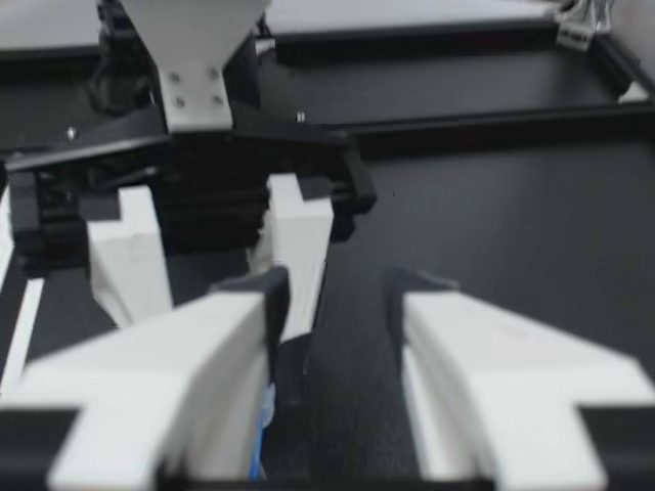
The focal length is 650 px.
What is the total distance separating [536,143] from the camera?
55.4 cm

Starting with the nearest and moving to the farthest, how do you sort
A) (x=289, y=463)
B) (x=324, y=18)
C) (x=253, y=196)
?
1. (x=253, y=196)
2. (x=289, y=463)
3. (x=324, y=18)

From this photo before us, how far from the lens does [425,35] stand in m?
0.661

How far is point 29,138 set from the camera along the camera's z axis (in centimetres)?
55.7

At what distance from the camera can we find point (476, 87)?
2.012ft

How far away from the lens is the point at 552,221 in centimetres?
48.9

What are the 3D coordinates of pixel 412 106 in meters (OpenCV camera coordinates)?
(0.080, -0.134, 0.590)

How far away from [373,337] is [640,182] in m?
0.269

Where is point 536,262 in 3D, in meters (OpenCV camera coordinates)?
(0.150, 0.005, 0.460)

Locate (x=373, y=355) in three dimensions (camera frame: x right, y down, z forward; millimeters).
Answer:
(30, 62, 405)

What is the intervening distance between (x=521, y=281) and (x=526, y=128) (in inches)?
6.71

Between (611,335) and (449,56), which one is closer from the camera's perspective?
(611,335)

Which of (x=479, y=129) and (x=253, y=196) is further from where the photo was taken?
(x=479, y=129)

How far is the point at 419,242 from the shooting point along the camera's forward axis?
472mm

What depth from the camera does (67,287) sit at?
44.1 centimetres

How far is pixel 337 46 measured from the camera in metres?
0.654

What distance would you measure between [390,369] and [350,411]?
0.125 feet

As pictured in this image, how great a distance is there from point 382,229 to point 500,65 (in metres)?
0.265

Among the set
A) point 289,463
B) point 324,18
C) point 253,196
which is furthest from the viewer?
point 324,18

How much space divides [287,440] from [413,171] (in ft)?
0.832

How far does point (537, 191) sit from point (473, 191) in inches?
2.00

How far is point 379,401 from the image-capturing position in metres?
0.382
